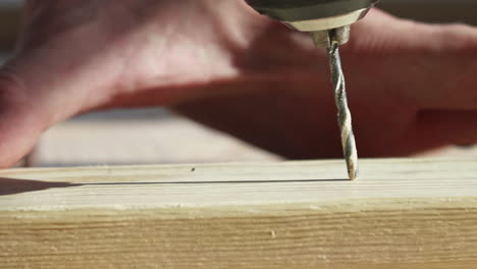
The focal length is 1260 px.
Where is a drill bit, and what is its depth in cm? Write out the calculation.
Position in the image: (340, 97)
Opposite edges: (330, 30), (354, 178)
Apparent span = √((354 − 330)² + (178 − 30)²) = 150 px
Real span ≈ 5.0 cm
Distance from the camera = focal length × real span ÷ apparent span = 1260 × 5.0 ÷ 150 = 42.0 cm
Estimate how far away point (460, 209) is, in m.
0.394
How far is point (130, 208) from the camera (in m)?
0.389
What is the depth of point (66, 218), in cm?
38.8
